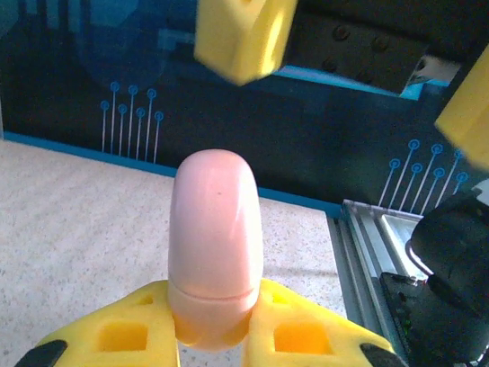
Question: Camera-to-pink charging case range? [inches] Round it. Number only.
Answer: 3

